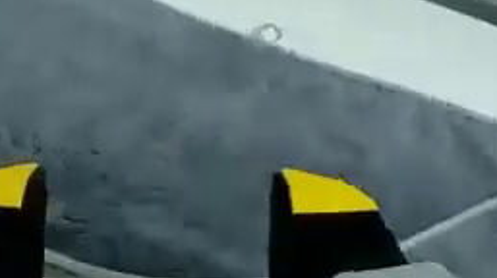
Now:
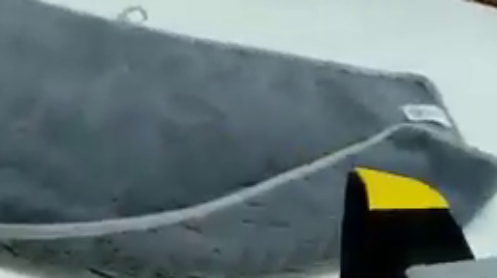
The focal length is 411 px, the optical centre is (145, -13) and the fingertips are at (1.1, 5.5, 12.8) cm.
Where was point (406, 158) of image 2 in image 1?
out of view
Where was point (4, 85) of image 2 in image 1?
[134, 95]
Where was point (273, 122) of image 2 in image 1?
[412, 167]
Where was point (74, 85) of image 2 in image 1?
[211, 103]
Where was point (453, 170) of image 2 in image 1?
out of view
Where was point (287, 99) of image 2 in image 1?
[423, 143]
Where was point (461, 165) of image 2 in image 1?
out of view
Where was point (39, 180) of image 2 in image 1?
[183, 215]
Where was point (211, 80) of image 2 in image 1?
[349, 111]
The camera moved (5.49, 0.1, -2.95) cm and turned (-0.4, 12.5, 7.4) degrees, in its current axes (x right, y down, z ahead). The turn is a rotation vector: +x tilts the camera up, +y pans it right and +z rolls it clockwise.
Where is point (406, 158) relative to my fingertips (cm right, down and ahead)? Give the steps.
Match in image 1: out of view, so can't triangulate
Depth by eye ~ 24.7 cm
Right of the camera ~ 19.9 cm
Down from the camera ~ 13.1 cm
Offset = (right, down, depth) - fingertips = (19.9, 13.1, 24.7) - (1.1, 5.5, 12.8) = (18.8, 7.6, 11.9) cm
Between the fingers? no
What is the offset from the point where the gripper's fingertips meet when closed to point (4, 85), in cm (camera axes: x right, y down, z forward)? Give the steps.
Match in image 1: (134, 95)
Lens distortion: too large to triangulate
Depth by eye ~ 31.3 cm
Right of the camera ~ -11.4 cm
Down from the camera ~ 8.0 cm
Offset = (right, down, depth) - fingertips = (-11.4, 8.0, 31.3) - (1.1, 5.5, 12.8) = (-12.5, 2.5, 18.5) cm
Between the fingers? no
